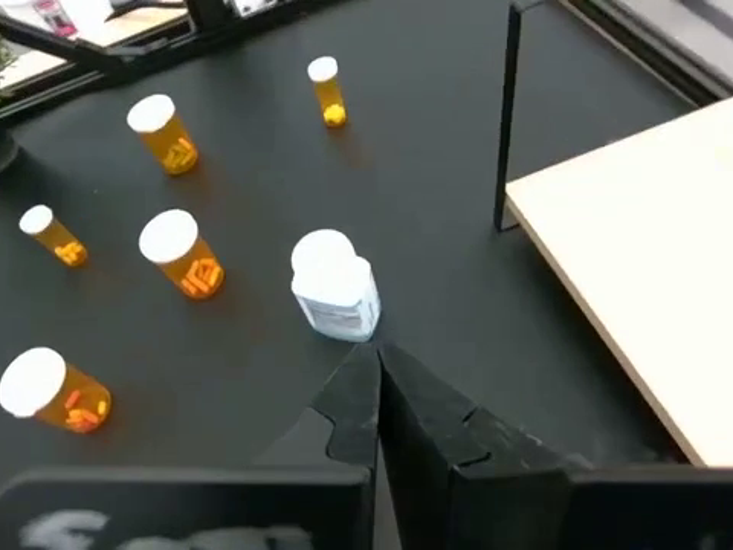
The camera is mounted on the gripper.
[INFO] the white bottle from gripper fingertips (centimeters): 20
